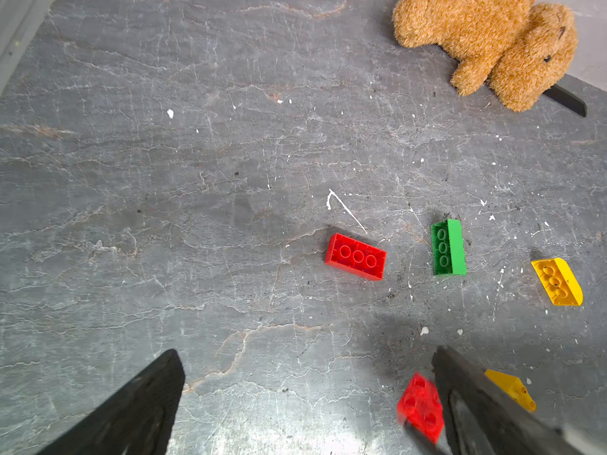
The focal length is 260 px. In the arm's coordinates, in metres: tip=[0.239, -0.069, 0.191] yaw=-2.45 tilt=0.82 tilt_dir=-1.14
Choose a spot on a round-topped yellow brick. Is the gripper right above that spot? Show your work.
Round-topped yellow brick: at (557, 282)
Where the gripper would land: (262, 332)
Offset right in the image ≈ 0.406 m
Offset up in the image ≈ 0.051 m
Image right, in the arm's axes = (cos(yaw), sin(yaw)) = (cos(-2.45), sin(-2.45)) = (-0.770, -0.638)
Image up, in the arm's axes = (-sin(yaw), cos(yaw)) = (0.638, -0.770)
Move = offset right × image right + offset up × image up = 0.406 × (-0.770, -0.638) + 0.051 × (0.638, -0.770) = (-0.280, -0.298) m
New position = tip + move = (0.239, -0.069) + (-0.280, -0.298) = (-0.041, -0.367) m
Length of the move = √((-0.280)² + (-0.298)²) = 0.409 m
Lined up (within 0.02 m)? 0.409 ≥ 0.02, so no
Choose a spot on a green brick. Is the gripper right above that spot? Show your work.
Green brick: at (449, 248)
Where the gripper would land: (262, 332)
Offset right in the image ≈ 0.221 m
Offset up in the image ≈ 0.085 m
Image right, in the arm's axes = (cos(yaw), sin(yaw)) = (cos(-2.45), sin(-2.45)) = (-0.770, -0.638)
Image up, in the arm's axes = (-sin(yaw), cos(yaw)) = (0.638, -0.770)
Move = offset right × image right + offset up × image up = 0.221 × (-0.770, -0.638) + 0.085 × (0.638, -0.770) = (-0.116, -0.206) m
New position = tip + move = (0.239, -0.069) + (-0.116, -0.206) = (0.123, -0.275) m
Length of the move = √((-0.116)² + (-0.206)²) = 0.236 m
Lined up (within 0.02 m)? 0.236 ≥ 0.02, so no
